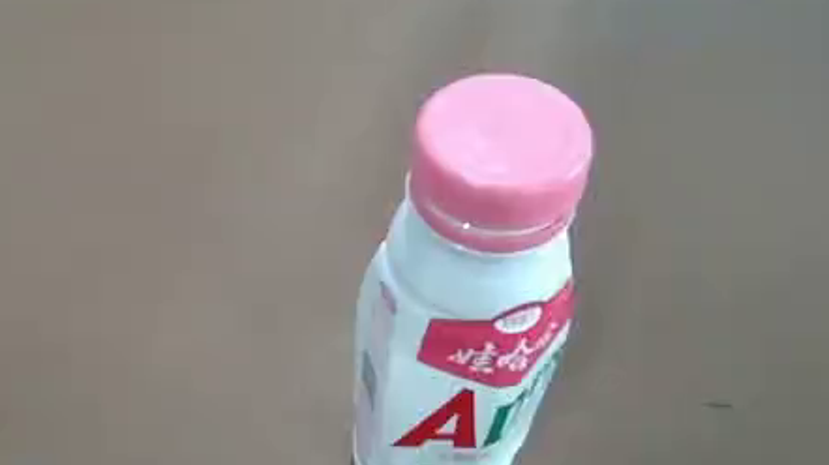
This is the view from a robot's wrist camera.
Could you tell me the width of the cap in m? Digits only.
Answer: 0.038
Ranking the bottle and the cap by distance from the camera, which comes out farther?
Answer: bottle
